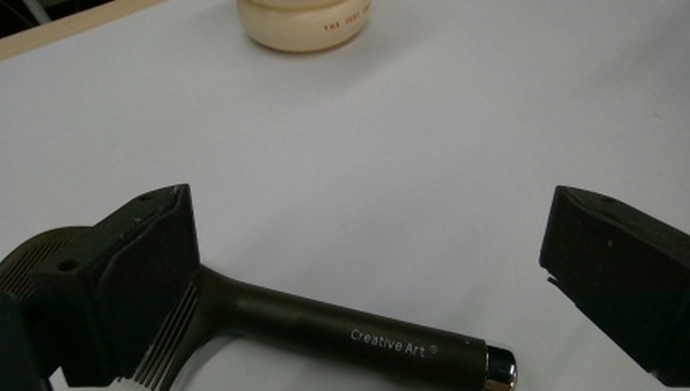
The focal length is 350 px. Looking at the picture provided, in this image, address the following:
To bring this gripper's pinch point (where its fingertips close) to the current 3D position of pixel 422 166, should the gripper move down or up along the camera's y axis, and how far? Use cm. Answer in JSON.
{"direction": "up", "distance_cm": 2.3}

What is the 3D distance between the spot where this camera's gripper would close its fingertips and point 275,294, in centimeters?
5.1

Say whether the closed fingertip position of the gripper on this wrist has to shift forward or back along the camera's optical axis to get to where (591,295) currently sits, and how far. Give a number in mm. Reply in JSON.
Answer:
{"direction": "back", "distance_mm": 37}

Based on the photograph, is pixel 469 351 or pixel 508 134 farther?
pixel 508 134

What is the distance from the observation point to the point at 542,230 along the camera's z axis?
0.541 feet

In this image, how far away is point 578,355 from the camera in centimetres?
13.1

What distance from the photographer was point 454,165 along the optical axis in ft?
0.63

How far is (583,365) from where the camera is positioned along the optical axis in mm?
129

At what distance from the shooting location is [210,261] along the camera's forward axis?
0.16 metres

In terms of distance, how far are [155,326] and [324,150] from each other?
141 mm

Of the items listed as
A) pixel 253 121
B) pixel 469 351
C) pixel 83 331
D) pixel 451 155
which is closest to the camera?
pixel 83 331

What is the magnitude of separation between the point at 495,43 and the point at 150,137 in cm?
25.1

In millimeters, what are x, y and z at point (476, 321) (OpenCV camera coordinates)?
(52, 50, 140)

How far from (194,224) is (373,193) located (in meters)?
0.10

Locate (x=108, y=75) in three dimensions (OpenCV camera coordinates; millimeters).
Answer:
(-172, -87, 254)

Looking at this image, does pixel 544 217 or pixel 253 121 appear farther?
pixel 253 121

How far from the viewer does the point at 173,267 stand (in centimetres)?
8.1

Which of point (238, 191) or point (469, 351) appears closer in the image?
point (469, 351)

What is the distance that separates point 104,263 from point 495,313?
0.444 feet

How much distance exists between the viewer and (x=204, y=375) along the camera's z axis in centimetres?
13.0

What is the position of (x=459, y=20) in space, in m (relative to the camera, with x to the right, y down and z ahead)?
(0.095, -0.145, 0.290)

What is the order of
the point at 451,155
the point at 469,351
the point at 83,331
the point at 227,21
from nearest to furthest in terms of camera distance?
the point at 83,331 → the point at 469,351 → the point at 451,155 → the point at 227,21

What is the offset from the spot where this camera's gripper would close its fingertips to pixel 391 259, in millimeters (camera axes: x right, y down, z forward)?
(11, 21, 44)

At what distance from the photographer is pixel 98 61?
0.874ft

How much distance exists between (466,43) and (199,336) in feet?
0.86

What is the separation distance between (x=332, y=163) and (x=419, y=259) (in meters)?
0.07

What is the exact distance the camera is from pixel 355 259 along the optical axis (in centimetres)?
15.8
